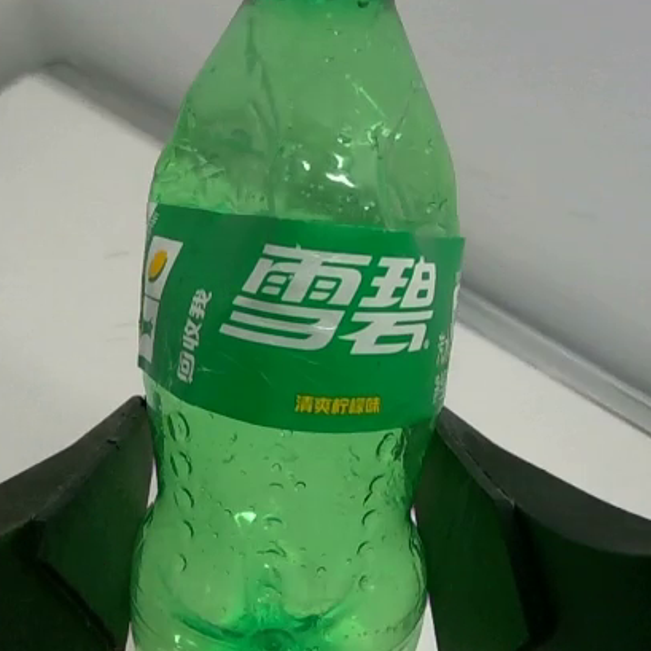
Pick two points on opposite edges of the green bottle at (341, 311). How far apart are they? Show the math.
True size ≈ 5.4 cm
Opposite edges: (142, 306), (453, 315)
Apparent size = √((453 - 142)² + (315 - 306)²) = 311 px
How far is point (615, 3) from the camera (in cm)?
46.1
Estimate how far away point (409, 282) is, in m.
0.098
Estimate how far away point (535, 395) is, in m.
0.646
